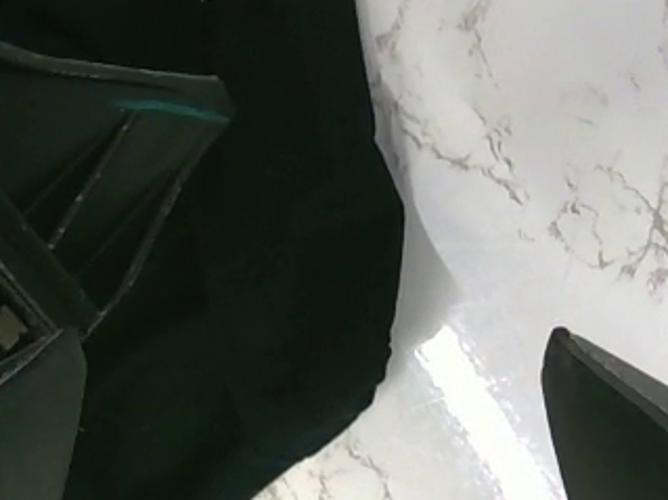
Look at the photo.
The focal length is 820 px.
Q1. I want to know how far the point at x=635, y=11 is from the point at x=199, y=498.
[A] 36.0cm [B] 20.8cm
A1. [B]

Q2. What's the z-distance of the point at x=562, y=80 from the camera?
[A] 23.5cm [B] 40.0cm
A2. [A]

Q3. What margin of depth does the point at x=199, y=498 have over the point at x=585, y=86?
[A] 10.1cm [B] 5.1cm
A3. [B]

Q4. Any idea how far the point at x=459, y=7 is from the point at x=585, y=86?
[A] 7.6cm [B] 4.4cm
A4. [B]

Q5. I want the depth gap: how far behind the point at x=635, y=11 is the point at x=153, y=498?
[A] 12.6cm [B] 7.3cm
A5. [B]

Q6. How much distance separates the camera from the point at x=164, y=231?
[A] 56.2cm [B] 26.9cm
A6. [B]

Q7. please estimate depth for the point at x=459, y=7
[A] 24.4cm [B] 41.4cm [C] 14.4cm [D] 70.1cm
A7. [A]

